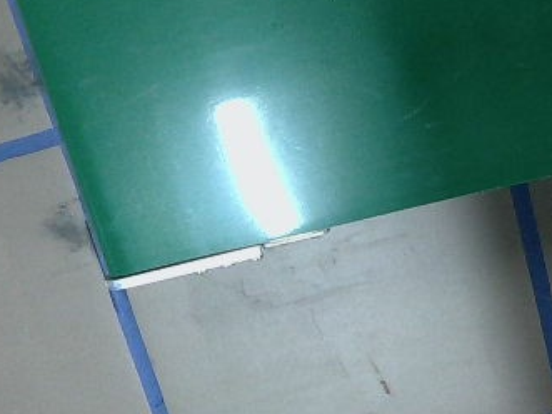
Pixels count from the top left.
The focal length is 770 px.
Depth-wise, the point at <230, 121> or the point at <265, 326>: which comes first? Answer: The point at <230, 121>.
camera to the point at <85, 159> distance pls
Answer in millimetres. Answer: 380 millimetres.
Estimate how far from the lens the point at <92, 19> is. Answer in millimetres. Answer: 361 millimetres.
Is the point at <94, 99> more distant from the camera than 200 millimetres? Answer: Yes.
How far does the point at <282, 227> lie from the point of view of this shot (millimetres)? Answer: 372 millimetres.
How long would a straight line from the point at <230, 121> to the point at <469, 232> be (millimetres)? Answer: 156 millimetres.
